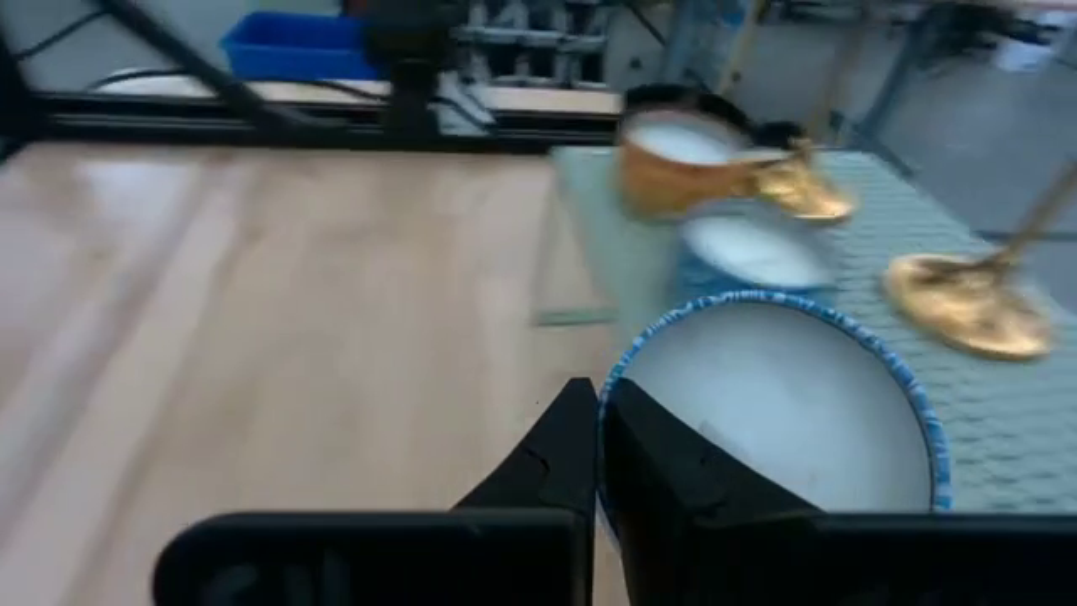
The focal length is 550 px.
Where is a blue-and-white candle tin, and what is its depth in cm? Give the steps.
Pixel: (749, 249)
Edges: (679, 248), (828, 251)
Apparent span = sqrt((828 - 679)**2 + (251 - 248)**2) = 149 px
Real span ~ 5.9 cm
Depth = focal length * real span / apparent span = 550 * 5.9 / 149 = 21.8 cm
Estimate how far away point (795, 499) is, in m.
0.061
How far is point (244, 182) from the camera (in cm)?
50.5
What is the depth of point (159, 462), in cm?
29.7
